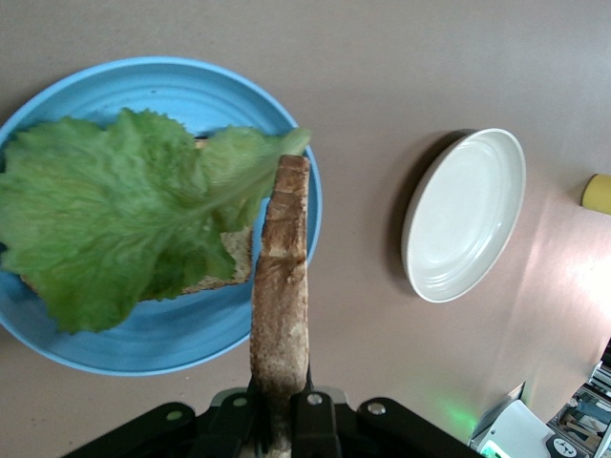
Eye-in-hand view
- Please tell me whether the spot at pixel (118, 129) or the spot at pixel (211, 16) is farther from the camera. Answer in a sentence.
- That would be the spot at pixel (211, 16).
- Which one is less deep in the scene, the spot at pixel (358, 231) or the spot at pixel (503, 153)? Answer in a sentence.
- The spot at pixel (358, 231) sits closer.
- How much farther from the viewer is the spot at pixel (557, 106) than the spot at pixel (451, 111)? Tell me briefly.
- Roughly 0.111 m farther from the camera.
- Give me the depth of the spot at pixel (504, 196). Answer in a sentence.
- The camera is 0.442 m from the spot at pixel (504, 196).
